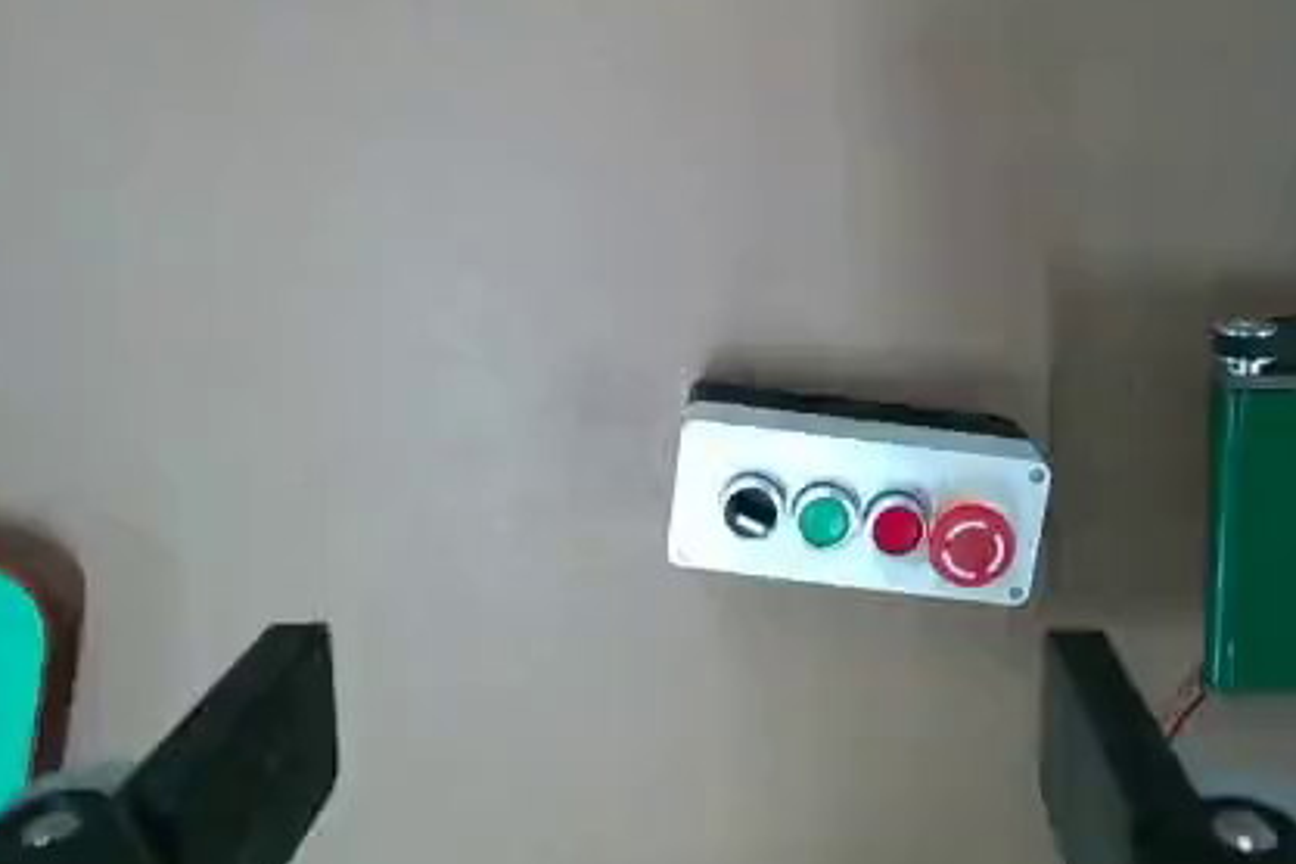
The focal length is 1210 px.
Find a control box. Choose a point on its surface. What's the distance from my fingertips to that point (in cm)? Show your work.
Where the fingertips would meet: pixel (696, 648), depth ≈ 15.6 cm
Control box: pixel (902, 501), depth ≈ 54.3 cm
Ahead = object depth - fingertip depth = 54.3 - 15.6 = 38.7 cm
Right of the fingertips ≈ 7.2 cm
Down from the fingertips ≈ 6.0 cm
Total distance = sqrt(ahead^2 + right^2 + down^2) = sqrt(38.7^2 + 7.2^2 + 6.0^2) = 39.8 cm
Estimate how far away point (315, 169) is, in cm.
59.0
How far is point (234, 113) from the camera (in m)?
0.58
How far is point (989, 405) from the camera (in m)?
0.61
